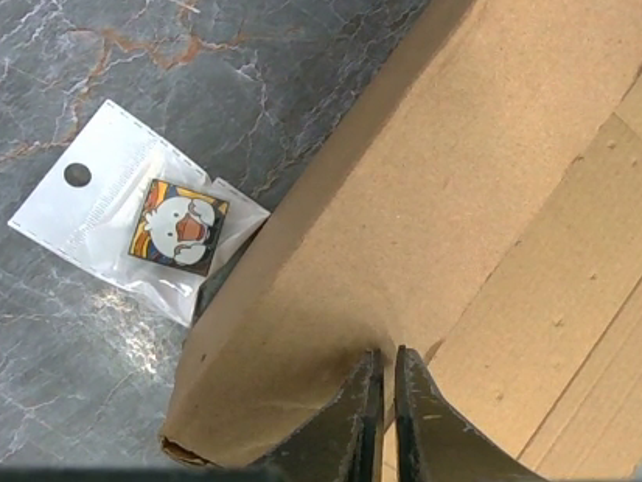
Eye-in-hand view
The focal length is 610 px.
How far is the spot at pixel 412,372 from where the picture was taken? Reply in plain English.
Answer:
The camera is separated from the spot at pixel 412,372 by 12.2 cm.
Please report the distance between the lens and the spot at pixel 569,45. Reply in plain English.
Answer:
The depth of the spot at pixel 569,45 is 14.6 cm.
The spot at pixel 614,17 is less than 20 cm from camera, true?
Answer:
Yes
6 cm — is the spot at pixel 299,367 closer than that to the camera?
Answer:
No
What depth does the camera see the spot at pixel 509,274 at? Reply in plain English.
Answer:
Relative to the camera, the spot at pixel 509,274 sits at a depth of 23.4 cm.
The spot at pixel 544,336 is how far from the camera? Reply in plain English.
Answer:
The spot at pixel 544,336 sits 24.0 cm from the camera.
